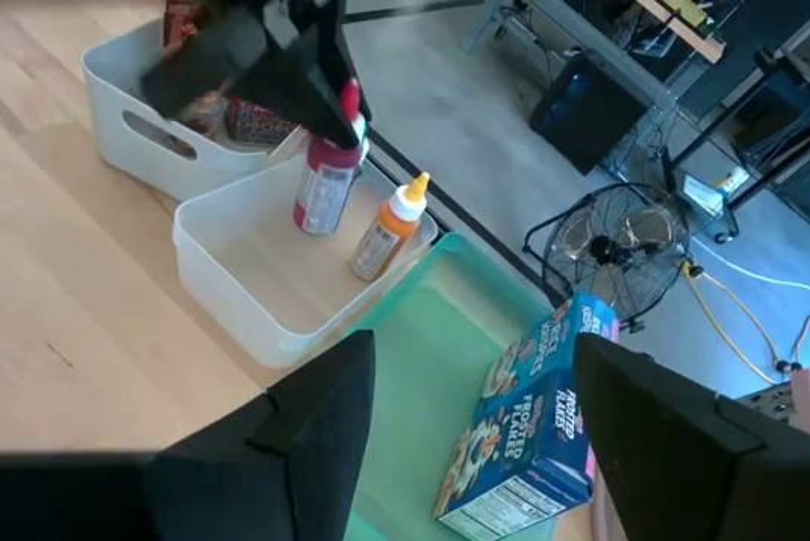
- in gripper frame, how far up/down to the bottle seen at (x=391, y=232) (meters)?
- down: 0.059 m
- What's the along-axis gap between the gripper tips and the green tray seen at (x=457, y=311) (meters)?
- approx. 0.341 m
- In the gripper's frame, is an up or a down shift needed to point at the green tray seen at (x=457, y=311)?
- down
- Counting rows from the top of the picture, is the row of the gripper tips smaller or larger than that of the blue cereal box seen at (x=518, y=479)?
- smaller
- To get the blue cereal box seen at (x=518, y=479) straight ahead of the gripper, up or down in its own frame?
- down
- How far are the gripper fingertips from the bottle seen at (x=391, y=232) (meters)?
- approx. 0.306 m
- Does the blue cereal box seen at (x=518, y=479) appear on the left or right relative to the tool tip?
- right
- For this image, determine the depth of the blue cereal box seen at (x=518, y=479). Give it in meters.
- approx. 0.281 m
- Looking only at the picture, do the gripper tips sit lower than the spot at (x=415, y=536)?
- no
